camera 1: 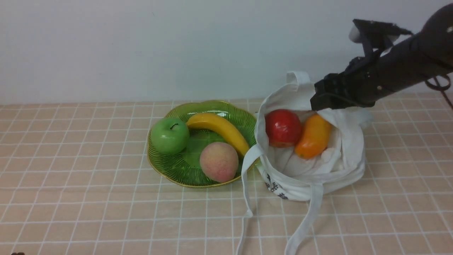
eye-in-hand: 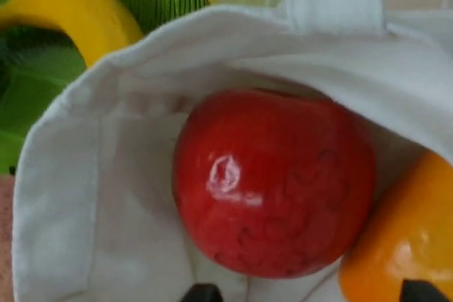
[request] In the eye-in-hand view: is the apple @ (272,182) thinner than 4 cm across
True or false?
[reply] False
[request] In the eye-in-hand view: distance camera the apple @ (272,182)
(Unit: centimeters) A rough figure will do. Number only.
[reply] 20
